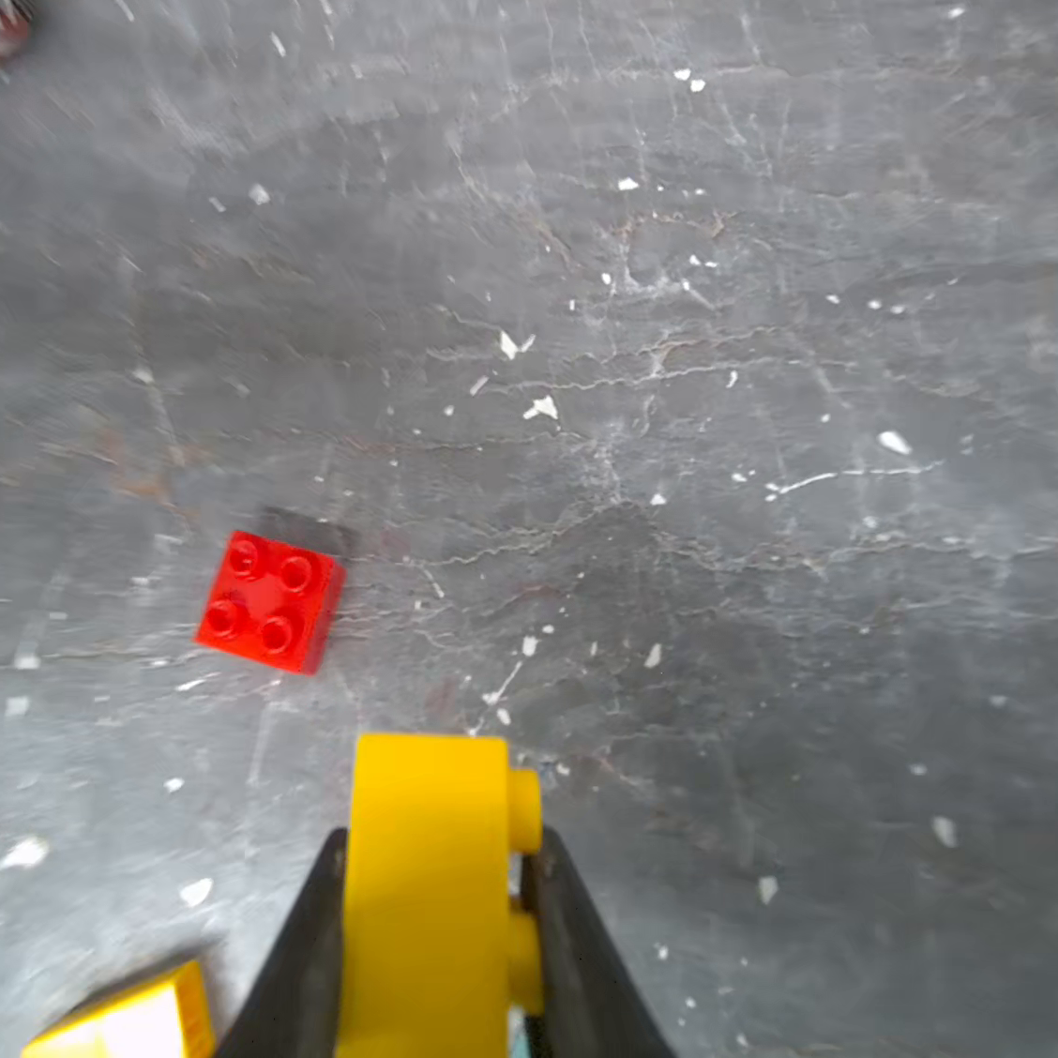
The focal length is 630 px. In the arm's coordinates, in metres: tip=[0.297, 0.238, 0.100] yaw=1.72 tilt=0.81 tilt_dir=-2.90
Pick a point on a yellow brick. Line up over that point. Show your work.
Yellow brick: at (422, 907)
Going straight down, the gripper lands at: (455, 855)
Error right in the image ≈ -0.002 m
Error up in the image ≈ -0.003 m
Image right, in the arm's axes = (cos(yaw), sin(yaw)) = (cos(1.72), sin(1.72)) = (-0.149, 0.989)
Image up, in the arm's axes = (-sin(yaw), cos(yaw)) = (-0.989, -0.149)
Move = error right * image right + error up * image up = -0.002 * (-0.149, 0.989) + (-0.003) * (-0.989, -0.149) = (0.003, -0.002) m
New position = tip + move = (0.297, 0.238) + (0.003, -0.002) = (0.300, 0.236) m
Length of the move = sqrt(0.003^2 + (-0.002)^2) = 0.004 m
Lined up before the move (within 0.02 m)? 0.004 < 0.02, so yes
